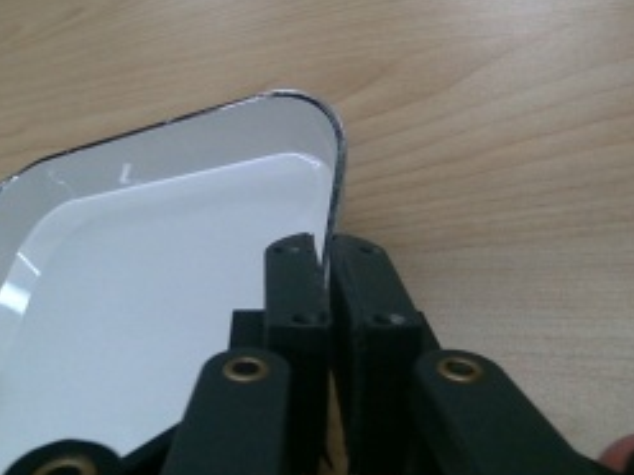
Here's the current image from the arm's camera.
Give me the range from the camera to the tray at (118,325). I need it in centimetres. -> Estimated at 17.9 cm.
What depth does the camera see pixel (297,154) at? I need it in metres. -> It's 0.193 m away.
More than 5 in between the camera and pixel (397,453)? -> Nope
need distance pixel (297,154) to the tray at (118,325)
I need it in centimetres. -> It's about 8.4 cm.
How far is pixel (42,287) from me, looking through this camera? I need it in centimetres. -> About 20.0 cm from the camera.
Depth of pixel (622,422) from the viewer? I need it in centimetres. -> It's about 12.9 cm away.
